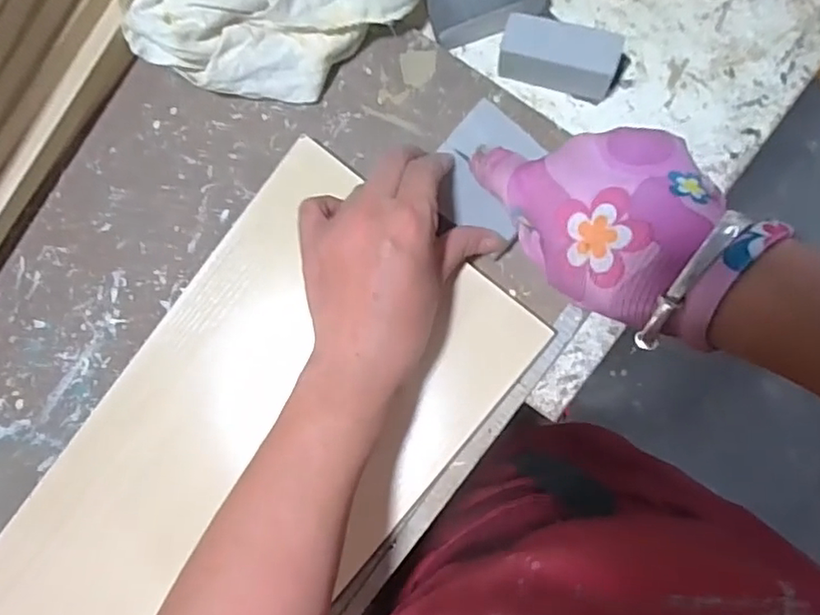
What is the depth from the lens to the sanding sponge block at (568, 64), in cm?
36.2
